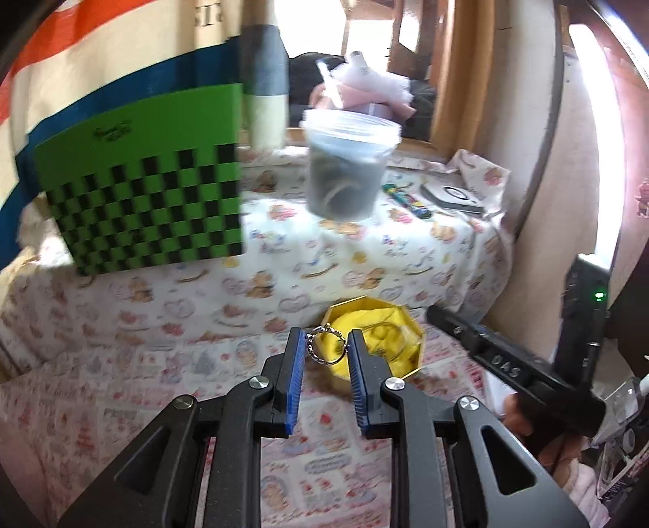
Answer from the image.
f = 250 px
1. Please estimate how far the spot at x=228, y=119 lies from the spot at x=405, y=363. In millimeters, please.
278
2. Which is further into the scene, the spot at x=228, y=119 or the spot at x=405, y=363?
spot at x=405, y=363
3. distance from camera to the spot at x=419, y=284? In millimeters, please.
325
4. Tell me the distance from the camera to the spot at x=135, y=200. In millimeters, please.
132
5. Measure how far the spot at x=251, y=167 and the spot at x=419, y=284 are from each other. In millimeters, please.
266
6. Say the depth of the spot at x=251, y=167. In millimeters, please.
271
7. Check whether the distance from the camera to the spot at x=199, y=154 is below 260 mm. True or false?
true
